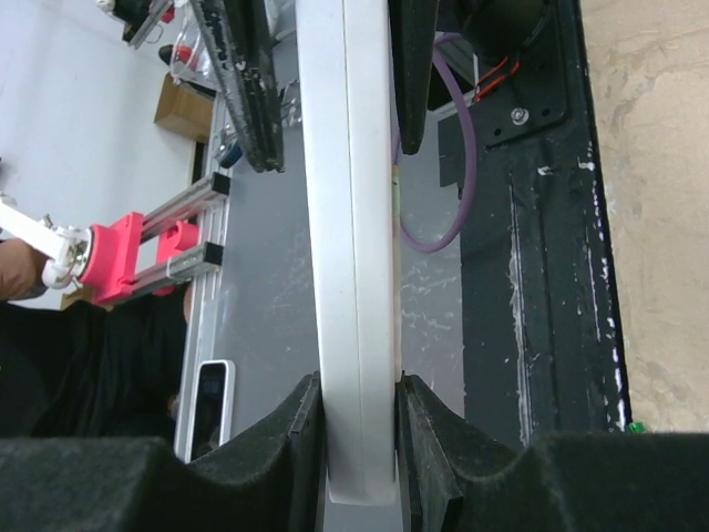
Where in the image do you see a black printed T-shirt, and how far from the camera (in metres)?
(24, 377), 0.921 metres

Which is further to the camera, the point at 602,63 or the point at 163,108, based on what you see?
the point at 163,108

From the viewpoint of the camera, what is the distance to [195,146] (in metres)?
2.759

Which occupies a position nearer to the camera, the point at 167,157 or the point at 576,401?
the point at 576,401

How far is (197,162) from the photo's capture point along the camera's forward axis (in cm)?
275.9

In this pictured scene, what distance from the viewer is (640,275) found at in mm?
293

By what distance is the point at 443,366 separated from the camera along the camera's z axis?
1.238 ft

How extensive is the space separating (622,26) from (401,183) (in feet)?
0.689

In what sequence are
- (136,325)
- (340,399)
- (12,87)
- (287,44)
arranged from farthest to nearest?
(12,87)
(136,325)
(287,44)
(340,399)

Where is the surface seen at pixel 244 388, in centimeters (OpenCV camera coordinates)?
(-13.2, 14.7, 57.9)

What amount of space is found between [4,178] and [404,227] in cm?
241.7

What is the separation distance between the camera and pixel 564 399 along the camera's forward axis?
1.005 feet

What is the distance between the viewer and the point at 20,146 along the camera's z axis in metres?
2.250

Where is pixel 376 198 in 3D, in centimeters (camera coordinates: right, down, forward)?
(0.5, -1.5, 10.6)

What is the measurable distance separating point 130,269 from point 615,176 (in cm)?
78.7

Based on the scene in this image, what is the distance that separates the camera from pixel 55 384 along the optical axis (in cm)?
94.1

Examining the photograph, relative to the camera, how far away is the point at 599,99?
33.6 cm

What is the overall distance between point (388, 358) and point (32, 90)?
2.800m
